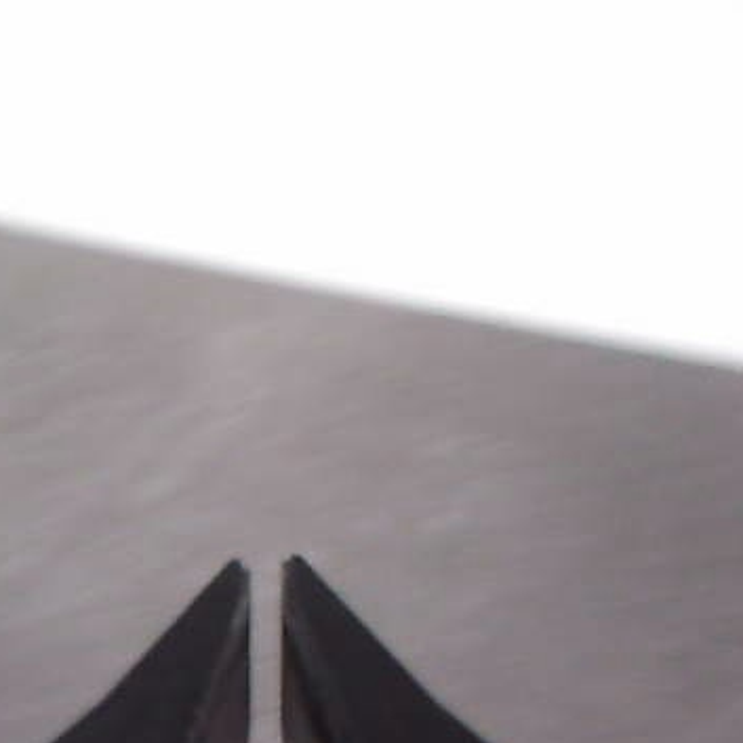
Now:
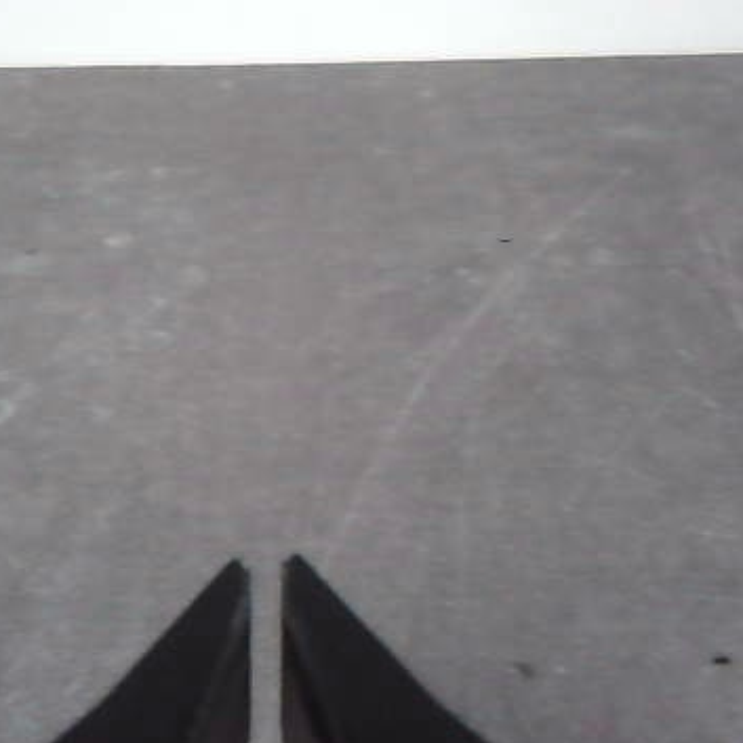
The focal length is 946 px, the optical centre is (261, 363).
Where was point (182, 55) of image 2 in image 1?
[541, 318]
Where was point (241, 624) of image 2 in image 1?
on the gripper
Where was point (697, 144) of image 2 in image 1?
out of view
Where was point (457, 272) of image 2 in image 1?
out of view
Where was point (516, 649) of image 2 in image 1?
out of view
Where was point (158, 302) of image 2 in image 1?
[484, 598]
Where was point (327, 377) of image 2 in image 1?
[624, 731]
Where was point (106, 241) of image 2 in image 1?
[447, 516]
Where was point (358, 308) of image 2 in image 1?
[666, 660]
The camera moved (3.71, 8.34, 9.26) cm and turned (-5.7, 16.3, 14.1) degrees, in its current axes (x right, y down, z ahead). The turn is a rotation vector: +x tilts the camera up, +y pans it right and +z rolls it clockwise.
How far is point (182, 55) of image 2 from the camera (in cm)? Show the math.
In image 1: (541, 318)
Lens distortion: small
Without the rotation = (541, 318) rotated by (5.7, -16.3, -14.1) degrees = (238, 194)
Parallax in y = 194 - 55 = 139 px
Pixels from centre = 194 - 363 = -169 px
Depth = (focal length * move down - pixels from centre * move ahead) / parallax = (946 * 8.34 - (-169) * 9.26) / 139 = (7889.64 - (-1564.94)) / 139 = 9454.58 / 139 = 68.0 cm
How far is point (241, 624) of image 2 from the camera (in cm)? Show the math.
In image 1: it moves with the camera, so can't triangulate
Depth ≈ 10.3 cm
